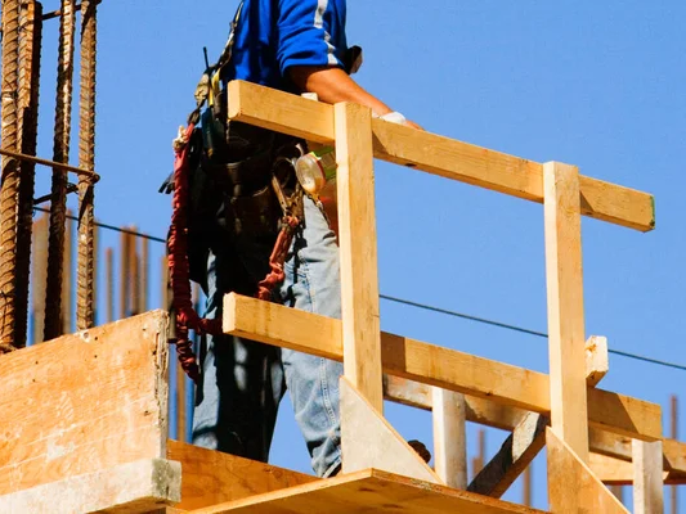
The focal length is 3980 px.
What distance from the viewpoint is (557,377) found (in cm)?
1593

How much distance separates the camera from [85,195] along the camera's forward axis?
1889cm

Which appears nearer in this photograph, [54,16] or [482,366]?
[482,366]

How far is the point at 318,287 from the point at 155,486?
3.17m

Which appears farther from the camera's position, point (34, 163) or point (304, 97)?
point (34, 163)

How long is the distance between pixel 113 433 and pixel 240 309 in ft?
2.09

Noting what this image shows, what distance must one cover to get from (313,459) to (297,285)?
0.96 m

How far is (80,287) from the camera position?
60.9ft

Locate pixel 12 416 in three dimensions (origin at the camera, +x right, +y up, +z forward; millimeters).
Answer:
(-1243, -602, 14960)

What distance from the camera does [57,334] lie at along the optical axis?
1895 cm

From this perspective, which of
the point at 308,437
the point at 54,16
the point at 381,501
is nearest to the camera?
the point at 381,501

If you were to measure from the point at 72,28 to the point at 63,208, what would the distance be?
3.55 ft

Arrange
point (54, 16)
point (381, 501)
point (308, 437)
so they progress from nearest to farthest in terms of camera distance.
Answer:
point (381, 501), point (308, 437), point (54, 16)

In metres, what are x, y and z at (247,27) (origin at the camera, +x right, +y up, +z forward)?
(-0.41, 1.00, 17.30)

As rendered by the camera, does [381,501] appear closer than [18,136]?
Yes

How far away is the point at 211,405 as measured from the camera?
18.3m

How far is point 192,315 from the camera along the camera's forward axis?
1737 cm

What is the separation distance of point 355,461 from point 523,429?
3357 mm

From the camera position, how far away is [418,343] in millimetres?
15180

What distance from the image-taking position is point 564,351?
1600 centimetres

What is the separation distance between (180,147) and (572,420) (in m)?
2.82

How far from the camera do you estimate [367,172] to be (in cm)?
1513

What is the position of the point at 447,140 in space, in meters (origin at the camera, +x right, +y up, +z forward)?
(0.41, 0.46, 15.64)
